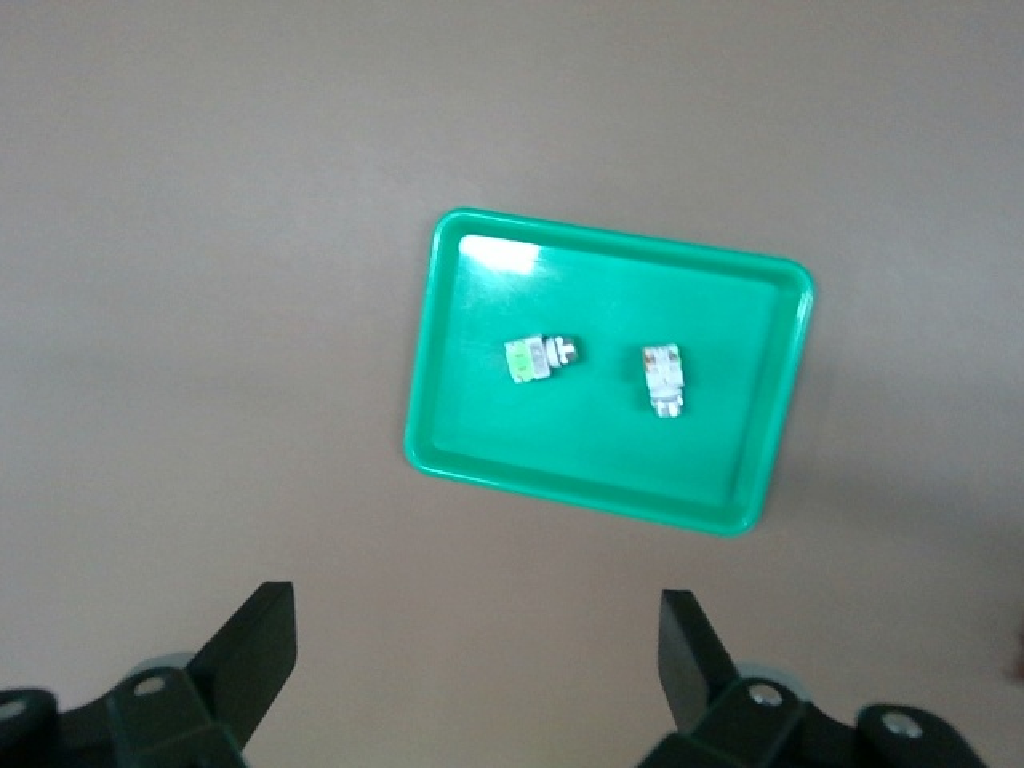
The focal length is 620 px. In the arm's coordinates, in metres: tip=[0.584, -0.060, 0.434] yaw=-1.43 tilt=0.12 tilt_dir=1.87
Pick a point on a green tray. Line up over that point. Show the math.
Green tray: at (578, 436)
Spot straight below the gripper: (563, 405)
Error right in the image ≈ 0.014 m
Error up in the image ≈ -0.029 m
Image right, in the arm's axes = (cos(yaw), sin(yaw)) = (cos(-1.43), sin(-1.43)) = (0.140, -0.990)
Image up, in the arm's axes = (-sin(yaw), cos(yaw)) = (0.990, 0.140)
Move = error right × image right + error up × image up = 0.014 × (0.140, -0.990) + (-0.029) × (0.990, 0.140) = (-0.027, -0.018) m
New position = tip + move = (0.584, -0.060) + (-0.027, -0.018) = (0.557, -0.078) m
Distance to move = √((-0.027)² + (-0.018)²) = 0.032 m
Lined up to begin with (within 0.02 m)? 0.032 ≥ 0.02, so no
